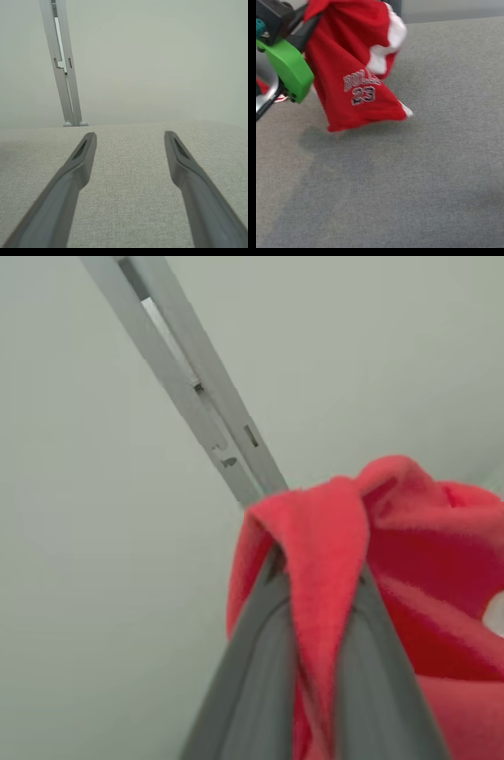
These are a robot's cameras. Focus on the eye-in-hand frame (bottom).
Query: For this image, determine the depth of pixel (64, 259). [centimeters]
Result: Depth: 46.2 cm.
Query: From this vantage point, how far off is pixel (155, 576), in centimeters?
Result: It's 62.2 cm away.
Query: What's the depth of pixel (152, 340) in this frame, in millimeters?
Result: The depth is 524 mm.
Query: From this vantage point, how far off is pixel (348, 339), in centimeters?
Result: It's about 62.3 cm away.
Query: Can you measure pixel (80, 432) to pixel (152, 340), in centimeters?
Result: Around 13.6 cm.
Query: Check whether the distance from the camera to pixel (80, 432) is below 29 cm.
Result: No.
